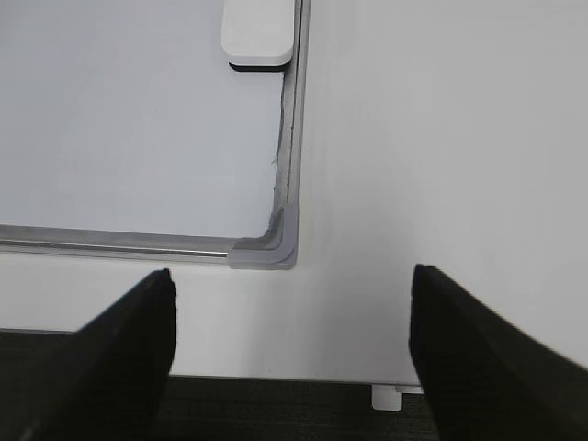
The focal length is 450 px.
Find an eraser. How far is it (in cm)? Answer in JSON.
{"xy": [260, 32], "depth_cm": 37.8}
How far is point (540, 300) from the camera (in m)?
0.307
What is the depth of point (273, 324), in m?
0.303
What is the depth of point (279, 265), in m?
0.311
